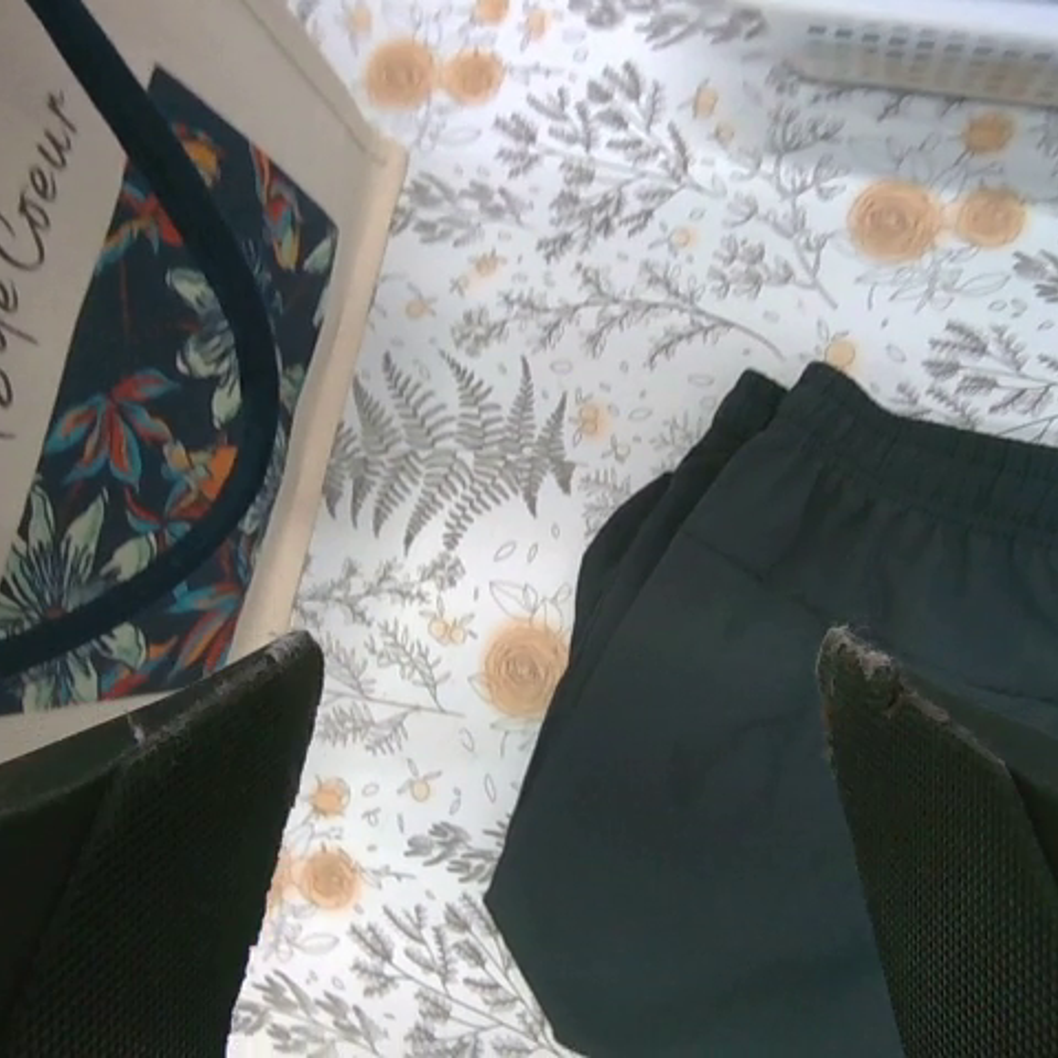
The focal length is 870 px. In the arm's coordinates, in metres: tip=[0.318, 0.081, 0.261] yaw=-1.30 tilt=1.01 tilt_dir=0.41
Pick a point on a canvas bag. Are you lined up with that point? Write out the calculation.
Canvas bag: pixel (91, 395)
Going straight down, the gripper lands at: (683, 649)
Error right in the picture ≈ -0.176 m
Error up in the picture ≈ 0.081 m
Picture right, in the arm's axes = (cos(yaw), sin(yaw)) = (cos(-1.30), sin(-1.30)) = (0.267, -0.964)
Picture up, in the arm's axes = (-sin(yaw), cos(yaw)) = (0.964, 0.267)
Move = error right × picture right + error up × picture up = -0.176 × (0.267, -0.964) + 0.081 × (0.964, 0.267) = (0.031, 0.191) m
Goal = tip + move = (0.318, 0.081) + (0.031, 0.191) = (0.349, 0.272) m
Distance to move = √(0.031² + 0.191²) = 0.193 m
Lined up (within 0.02 m)? 0.193 ≥ 0.02, so no
